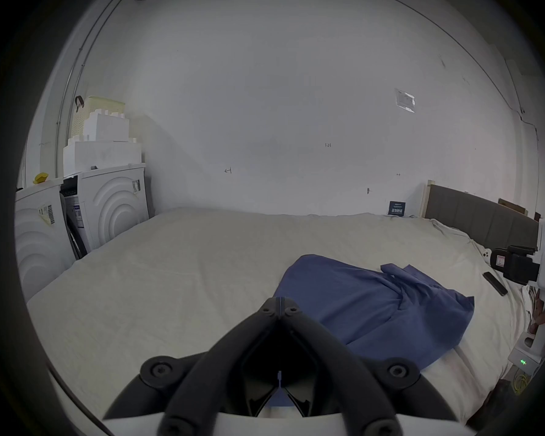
(1) Is the point at <335, 146> in excess of 80 inches from the lens? (yes/no)
Solution: No.
(2) What's the distance from my viewpoint to the sleeve at <395, 273>? (Unit: inches)
Solution: 16.0 inches.
(3) i need the depth for the point at <130, 218>
(Unit: inches)
Solution: 32.7 inches.
(4) how far is it the sleeve at <395, 273> to the point at <130, 218>
(Unit: inches)
Solution: 51.4 inches.
